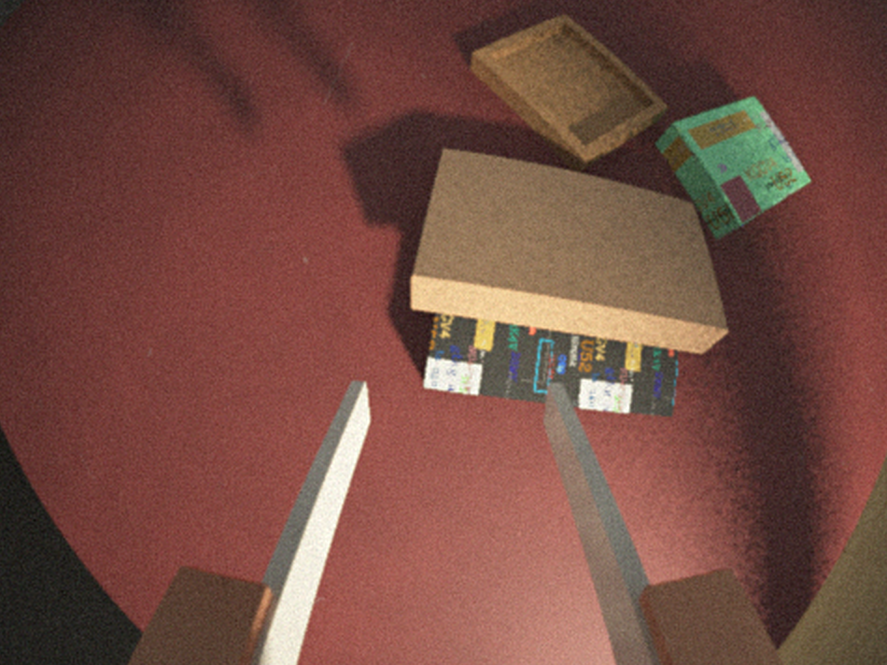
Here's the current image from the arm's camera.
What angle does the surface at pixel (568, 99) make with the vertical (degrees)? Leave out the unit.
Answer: 90
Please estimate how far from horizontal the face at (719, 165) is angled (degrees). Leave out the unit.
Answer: 1
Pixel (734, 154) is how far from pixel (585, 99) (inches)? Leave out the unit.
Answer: 3
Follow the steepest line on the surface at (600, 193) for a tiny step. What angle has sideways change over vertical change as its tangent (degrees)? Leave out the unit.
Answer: 69
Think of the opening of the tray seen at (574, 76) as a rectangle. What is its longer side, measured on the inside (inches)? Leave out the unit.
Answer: 3
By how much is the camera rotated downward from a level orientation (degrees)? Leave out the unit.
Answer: 82
